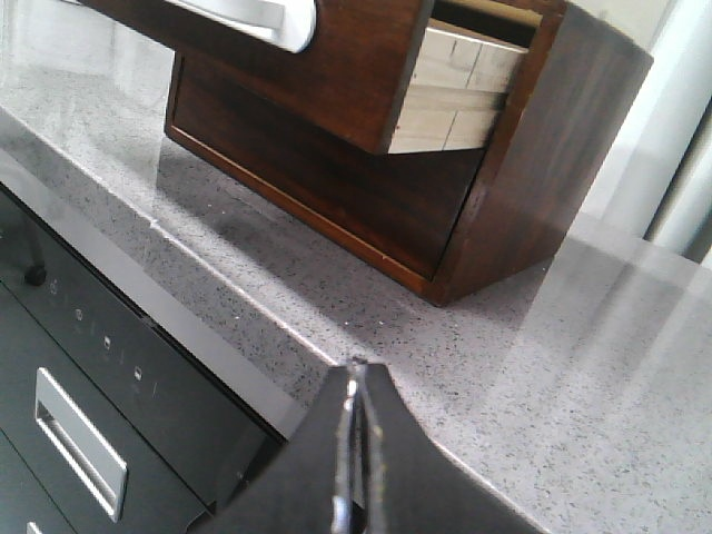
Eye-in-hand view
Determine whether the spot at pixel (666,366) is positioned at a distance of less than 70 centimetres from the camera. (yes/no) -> Yes.
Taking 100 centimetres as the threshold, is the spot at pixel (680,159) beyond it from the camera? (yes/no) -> No.
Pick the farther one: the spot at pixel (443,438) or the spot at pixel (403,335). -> spot at pixel (403,335)
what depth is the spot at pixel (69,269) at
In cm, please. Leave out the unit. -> 49
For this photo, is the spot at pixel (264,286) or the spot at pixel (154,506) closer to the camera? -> spot at pixel (264,286)
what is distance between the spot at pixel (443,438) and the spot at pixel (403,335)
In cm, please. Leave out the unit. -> 9
